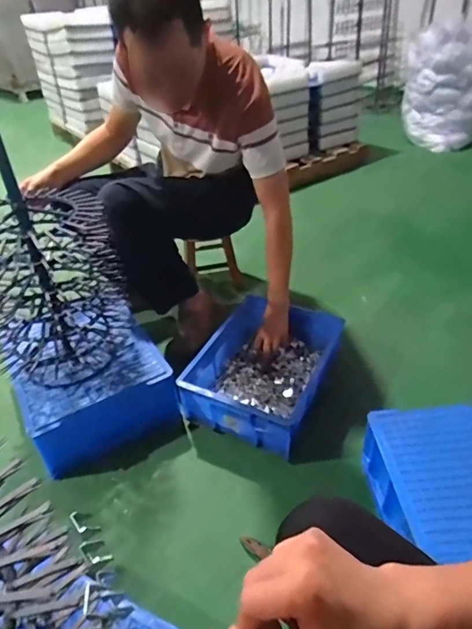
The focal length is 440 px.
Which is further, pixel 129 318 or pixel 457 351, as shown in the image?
pixel 457 351

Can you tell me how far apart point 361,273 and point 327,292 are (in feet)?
0.425

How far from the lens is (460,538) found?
704 mm

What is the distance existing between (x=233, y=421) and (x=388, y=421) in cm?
34.1

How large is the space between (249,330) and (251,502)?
485 millimetres

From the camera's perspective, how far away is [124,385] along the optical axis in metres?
1.017

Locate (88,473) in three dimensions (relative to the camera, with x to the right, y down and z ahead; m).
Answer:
(-0.344, 0.371, 1.022)

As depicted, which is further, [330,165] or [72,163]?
[330,165]

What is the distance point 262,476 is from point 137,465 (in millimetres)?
299

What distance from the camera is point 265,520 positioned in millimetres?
899

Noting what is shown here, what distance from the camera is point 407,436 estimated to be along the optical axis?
0.863 metres

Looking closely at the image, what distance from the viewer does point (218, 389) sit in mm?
1141

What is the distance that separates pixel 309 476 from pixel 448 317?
69.7 cm

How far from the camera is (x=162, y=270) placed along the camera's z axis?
129.0 centimetres

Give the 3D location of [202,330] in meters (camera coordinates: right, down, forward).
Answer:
(-0.102, 0.051, 1.348)

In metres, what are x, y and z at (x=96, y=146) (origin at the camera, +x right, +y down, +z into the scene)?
(-0.387, -0.465, 1.214)

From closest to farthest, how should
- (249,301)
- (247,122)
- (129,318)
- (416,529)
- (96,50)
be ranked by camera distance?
(416,529), (247,122), (129,318), (249,301), (96,50)

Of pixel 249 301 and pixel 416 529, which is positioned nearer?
pixel 416 529

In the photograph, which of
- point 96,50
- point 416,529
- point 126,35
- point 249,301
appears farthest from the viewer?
point 96,50

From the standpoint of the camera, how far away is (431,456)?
32.40 inches

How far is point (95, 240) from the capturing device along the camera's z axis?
0.943 meters

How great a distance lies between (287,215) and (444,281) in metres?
0.627

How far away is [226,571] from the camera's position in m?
0.847
